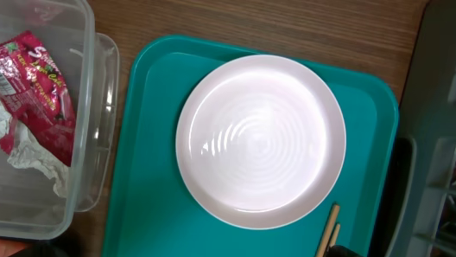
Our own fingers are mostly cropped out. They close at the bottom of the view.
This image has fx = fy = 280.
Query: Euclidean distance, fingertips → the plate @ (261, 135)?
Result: 241 mm.
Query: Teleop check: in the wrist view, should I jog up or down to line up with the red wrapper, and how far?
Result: Up by 31 mm.
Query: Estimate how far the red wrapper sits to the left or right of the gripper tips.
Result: Left by 167 mm.
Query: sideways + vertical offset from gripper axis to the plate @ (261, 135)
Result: Right by 78 mm and down by 45 mm.
